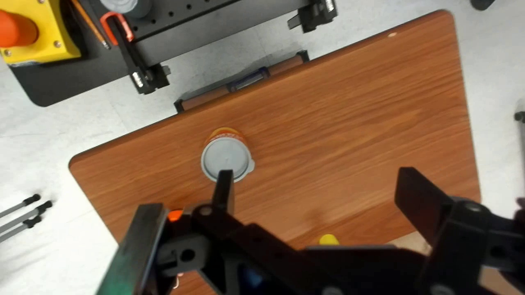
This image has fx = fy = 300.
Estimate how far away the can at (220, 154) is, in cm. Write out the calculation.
Physical size ≈ 6.2 cm
Edges: (202, 154), (250, 154)
Apparent size = 250 - 202 = 48 px
Distance = focal length × physical size / apparent size = 300 × 6.2 / 48 = 38.8 cm
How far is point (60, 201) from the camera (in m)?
1.180
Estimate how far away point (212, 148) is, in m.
0.383
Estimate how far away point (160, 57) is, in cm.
41.4
